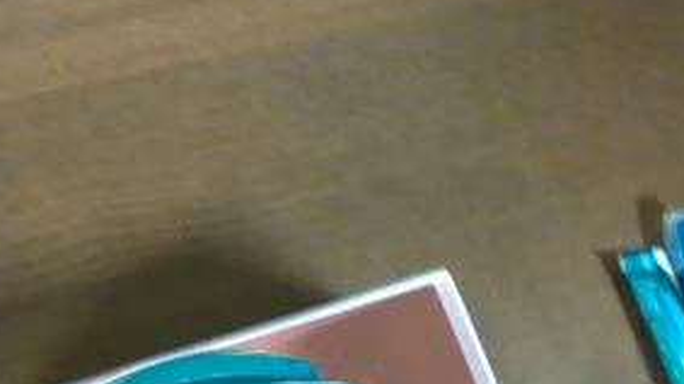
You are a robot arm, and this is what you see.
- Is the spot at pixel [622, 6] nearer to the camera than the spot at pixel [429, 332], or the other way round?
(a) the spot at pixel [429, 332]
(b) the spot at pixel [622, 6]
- a
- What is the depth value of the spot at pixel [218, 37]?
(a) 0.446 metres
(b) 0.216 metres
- a
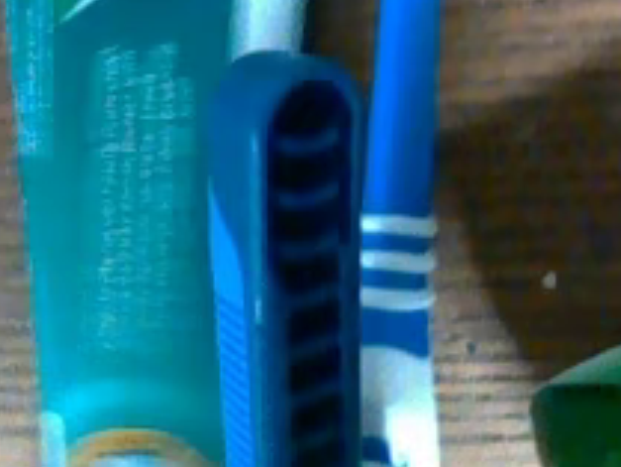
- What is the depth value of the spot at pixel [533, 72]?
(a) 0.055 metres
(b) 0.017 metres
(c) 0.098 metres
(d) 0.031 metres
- c
